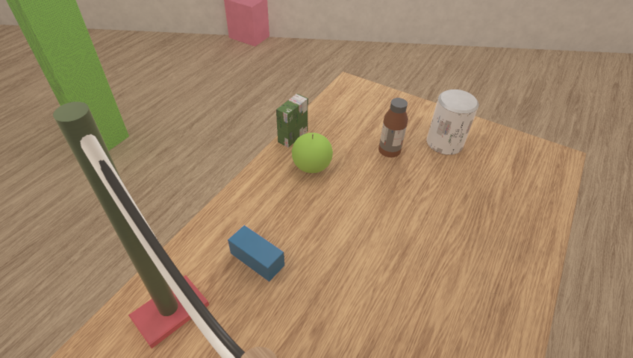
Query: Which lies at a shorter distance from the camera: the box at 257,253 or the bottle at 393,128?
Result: That's the box.
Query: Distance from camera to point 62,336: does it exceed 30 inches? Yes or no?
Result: yes
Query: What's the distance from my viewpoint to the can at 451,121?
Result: Depth: 30.3 inches.
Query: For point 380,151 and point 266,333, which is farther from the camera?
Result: point 380,151
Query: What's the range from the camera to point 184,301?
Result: About 15.1 inches from the camera.
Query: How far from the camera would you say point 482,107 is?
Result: I'd say 97.7 inches.
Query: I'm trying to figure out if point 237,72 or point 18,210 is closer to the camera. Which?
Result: Pretty sure it's point 18,210.
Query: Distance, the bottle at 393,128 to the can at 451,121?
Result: About 4.3 inches, straight-line.
